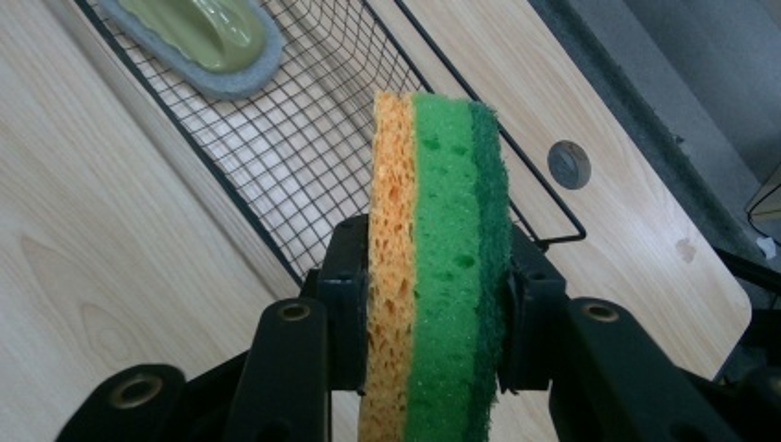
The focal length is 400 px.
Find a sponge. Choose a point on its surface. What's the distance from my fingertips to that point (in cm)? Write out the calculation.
Where the fingertips would meet: at (421, 244), depth ≈ 11.2 cm
Sponge: at (437, 216), depth ≈ 7.9 cm
Ahead = object depth − fingertip depth = 7.9 − 11.2 = -3.3 cm
Right of the fingertips ≈ 0.1 cm
Down from the fingertips ≈ -0.7 cm
Straight-line distance = √(ahead² + right² + down²) = √((-3.3)² + 0.1² + (-0.7)²) = 3.4 cm
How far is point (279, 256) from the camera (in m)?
0.215
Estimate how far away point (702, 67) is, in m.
1.365
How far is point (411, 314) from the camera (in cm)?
7.6
